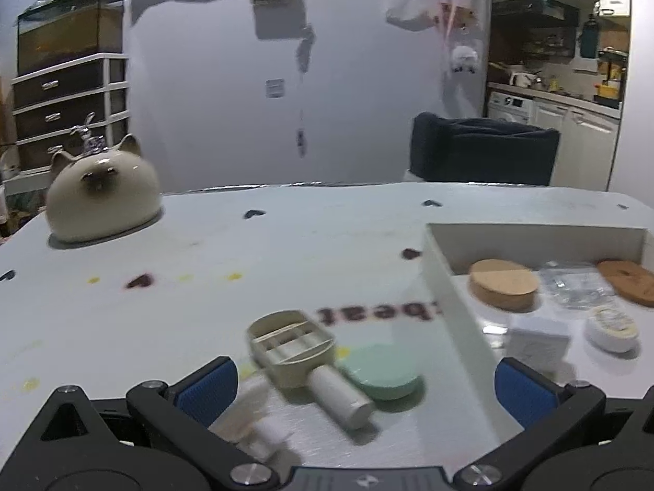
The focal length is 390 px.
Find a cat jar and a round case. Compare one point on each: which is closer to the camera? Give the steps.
Cat jar: pixel (103, 194), depth ~ 40.3 cm
Round case: pixel (386, 369), depth ~ 24.6 cm
Depths: 24.6 < 40.3
Closer to the camera: round case
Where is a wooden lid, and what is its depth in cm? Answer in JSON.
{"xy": [504, 284], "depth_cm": 33.6}
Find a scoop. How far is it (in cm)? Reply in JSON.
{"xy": [310, 361], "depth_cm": 23.8}
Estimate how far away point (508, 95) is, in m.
2.715
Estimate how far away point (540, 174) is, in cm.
84.7
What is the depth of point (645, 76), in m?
1.408
